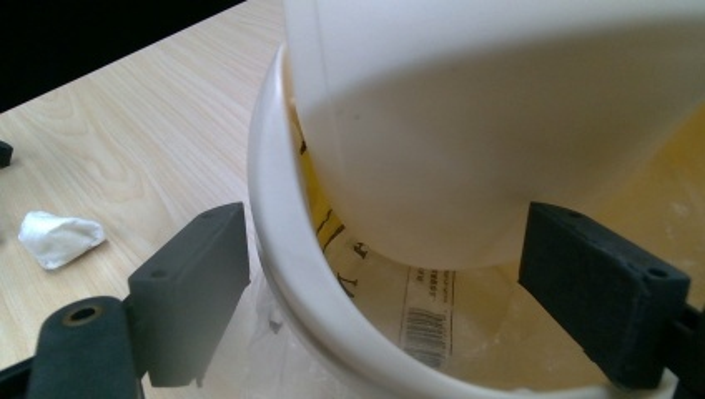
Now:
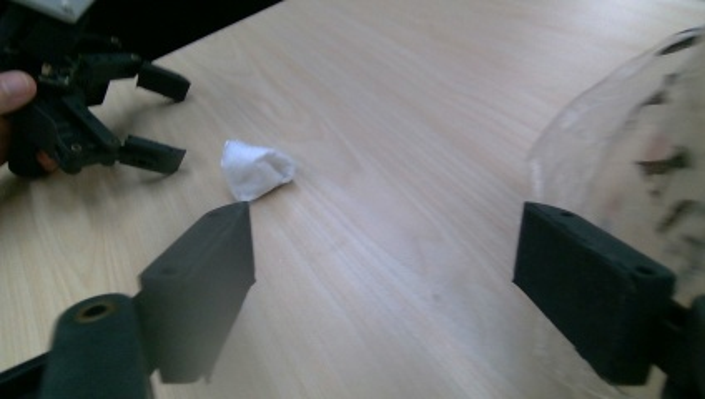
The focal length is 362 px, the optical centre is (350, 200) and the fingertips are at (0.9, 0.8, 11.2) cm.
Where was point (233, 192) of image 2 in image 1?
[39, 261]
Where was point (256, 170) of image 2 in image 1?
[53, 240]
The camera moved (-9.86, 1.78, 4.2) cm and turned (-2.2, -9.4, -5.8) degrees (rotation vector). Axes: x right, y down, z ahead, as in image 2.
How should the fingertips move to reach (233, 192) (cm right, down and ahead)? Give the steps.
In image 1: (39, 261)
Lens distortion: small
Without the rotation = (39, 261) rotated by (2.2, 9.4, 5.8) degrees = (128, 216)
Shift in x = 128 − 233 = -105 px
Pixels from centre = 128 − 350 = -222 px
Depth = (focal length × move right − pixels from centre × move ahead) ÷ shift = (362 × (-9.86) − (-222) × 4.2) ÷ (-105) = (-3569.32 − (-932.4)) ÷ (-105) = -2636.92 ÷ (-105) = 25.1 cm
Right of the camera = (x − centre x) × depth ÷ focal length = (233 − 350) × 25.1 ÷ 362 = -8.1 cm
Down from the camera = (y − centre y) × depth ÷ focal length = (192 − 200) × 25.1 ÷ 362 = -0.6 cm
From the fingertips = (right, down, depth) − fingertips = (-8.1, -0.6, 25.1) − (0.9, 0.8, 11.2) = (-9.0, -1.4, 13.9) cm
Between the fingers? no
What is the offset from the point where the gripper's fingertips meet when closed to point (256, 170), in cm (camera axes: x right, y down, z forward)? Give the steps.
In image 1: (53, 240)
Lens distortion: small
Without the rotation = (53, 240) rotated by (2.2, 9.4, 5.8) degrees = (140, 198)
Shift in x = 140 − 256 = -116 px
Pixels from centre = 140 − 350 = -210 px
Depth = (focal length × move right − pixels from centre × move ahead) ÷ shift = (362 × (-9.86) − (-210) × 4.2) ÷ (-116) = (-3569.32 − (-882)) ÷ (-116) = -2687.32 ÷ (-116) = 23.2 cm
Right of the camera = (x − centre x) × depth ÷ focal length = (256 − 350) × 23.2 ÷ 362 = -6.0 cm
Down from the camera = (y − centre y) × depth ÷ focal length = (170 − 200) × 23.2 ÷ 362 = -1.9 cm
From the fingertips = (right, down, depth) − fingertips = (-6.0, -1.9, 23.2) − (0.9, 0.8, 11.2) = (-6.9, -2.7, 12.0) cm
Between the fingers? no
